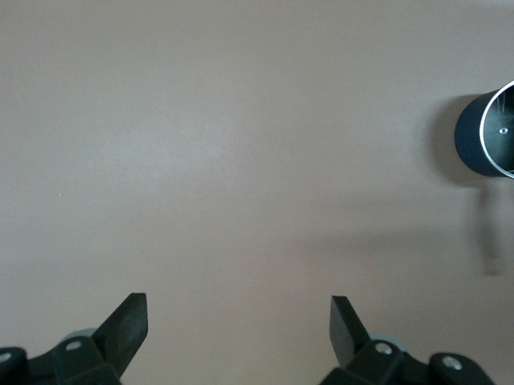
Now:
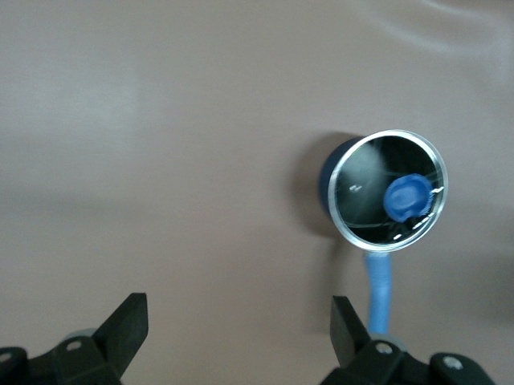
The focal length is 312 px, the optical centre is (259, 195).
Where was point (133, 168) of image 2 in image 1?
[302, 163]
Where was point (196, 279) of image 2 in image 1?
[367, 244]
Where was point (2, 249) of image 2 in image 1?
[216, 245]
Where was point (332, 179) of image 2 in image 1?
[481, 130]
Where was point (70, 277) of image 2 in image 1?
[267, 259]
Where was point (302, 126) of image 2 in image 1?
[431, 98]
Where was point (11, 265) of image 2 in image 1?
[223, 258]
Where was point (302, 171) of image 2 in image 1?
[438, 135]
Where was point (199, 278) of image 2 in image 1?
[369, 243]
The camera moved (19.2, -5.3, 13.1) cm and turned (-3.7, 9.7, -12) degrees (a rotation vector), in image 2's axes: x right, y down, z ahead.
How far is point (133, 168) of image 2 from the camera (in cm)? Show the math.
In image 1: (302, 163)
Lens distortion: small
Without the rotation = (302, 163) rotated by (3.7, -9.7, 12) degrees = (257, 147)
Shift in x = 257 - 133 = 124 px
Pixels from centre = 257 - 259 = -2 px
Depth = (focal length * move right - pixels from centre * move ahead) / shift = (312 * 19.2 - (-2) * 13.1) / 124 = (5990.4 - (-26.2)) / 124 = 6016.6 / 124 = 48.5 cm
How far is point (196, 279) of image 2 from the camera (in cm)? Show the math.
In image 1: (367, 244)
Lens distortion: small
Without the rotation = (367, 244) rotated by (3.7, -9.7, 12) degrees = (301, 237)
Shift in x = 301 - 196 = 105 px
Pixels from centre = 301 - 259 = 42 px
Depth = (focal length * move right - pixels from centre * move ahead) / shift = (312 * 19.2 - 42 * 13.1) / 105 = (5990.4 - 550.2) / 105 = 5440.2 / 105 = 51.8 cm
